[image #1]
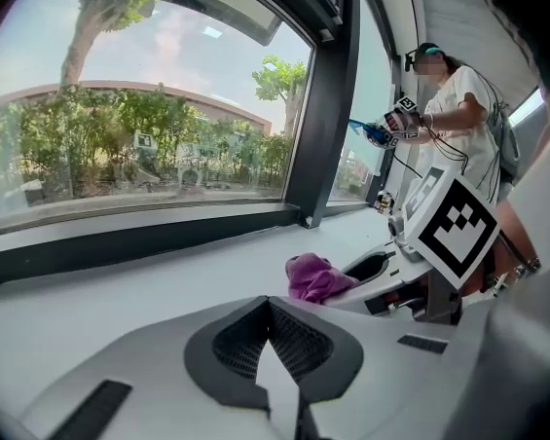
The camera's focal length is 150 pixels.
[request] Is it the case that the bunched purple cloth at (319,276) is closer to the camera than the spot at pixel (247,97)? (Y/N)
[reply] Y.
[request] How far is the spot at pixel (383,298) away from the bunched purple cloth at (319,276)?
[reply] 2.9 inches.
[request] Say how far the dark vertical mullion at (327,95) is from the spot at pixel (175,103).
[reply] 14.8 inches.
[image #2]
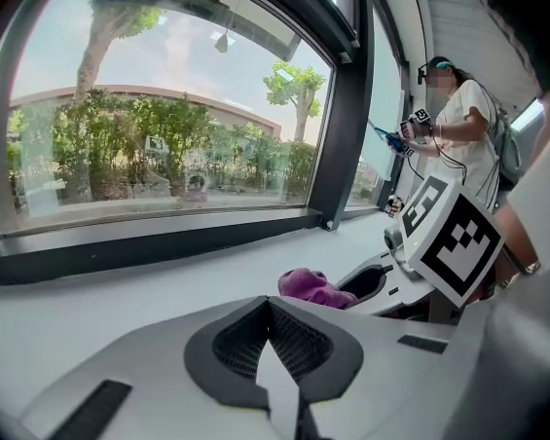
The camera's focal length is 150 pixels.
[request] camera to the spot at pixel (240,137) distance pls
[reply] 12.2 inches.
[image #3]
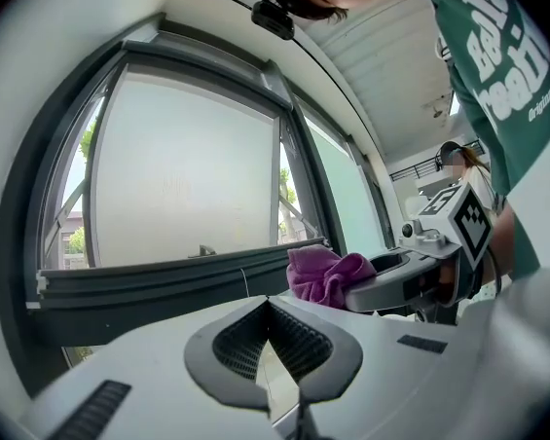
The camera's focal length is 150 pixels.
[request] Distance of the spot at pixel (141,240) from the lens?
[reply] 13.3 inches.
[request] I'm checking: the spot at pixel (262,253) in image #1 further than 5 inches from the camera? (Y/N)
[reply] Y.
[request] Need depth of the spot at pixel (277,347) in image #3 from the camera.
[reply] 3.3 inches.
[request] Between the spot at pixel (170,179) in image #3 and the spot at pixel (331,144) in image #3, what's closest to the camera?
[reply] The spot at pixel (170,179) in image #3.
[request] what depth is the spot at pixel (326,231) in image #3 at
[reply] 25.0 inches.
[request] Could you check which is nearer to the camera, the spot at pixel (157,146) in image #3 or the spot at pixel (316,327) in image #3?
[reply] The spot at pixel (316,327) in image #3.
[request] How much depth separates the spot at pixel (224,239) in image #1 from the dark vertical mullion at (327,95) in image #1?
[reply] 2.3 inches.
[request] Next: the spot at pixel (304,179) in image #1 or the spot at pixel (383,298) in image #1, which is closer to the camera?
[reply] The spot at pixel (383,298) in image #1.
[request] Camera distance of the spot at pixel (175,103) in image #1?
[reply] 7.6 inches.
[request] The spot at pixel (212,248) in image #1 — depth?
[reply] 9.4 inches.
